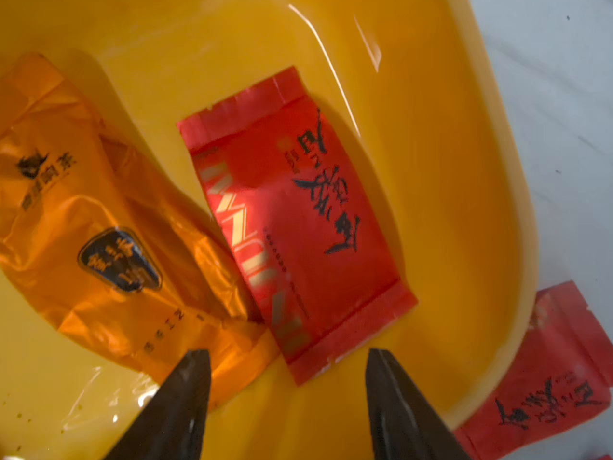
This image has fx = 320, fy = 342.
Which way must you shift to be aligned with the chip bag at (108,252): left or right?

left

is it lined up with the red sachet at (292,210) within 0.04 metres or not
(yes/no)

Yes.

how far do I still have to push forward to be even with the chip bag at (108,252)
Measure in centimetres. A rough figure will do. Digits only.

3

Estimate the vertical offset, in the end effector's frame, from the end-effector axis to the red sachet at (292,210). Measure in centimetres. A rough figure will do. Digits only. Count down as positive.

-3

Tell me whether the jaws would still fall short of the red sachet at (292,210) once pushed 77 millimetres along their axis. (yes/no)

No.

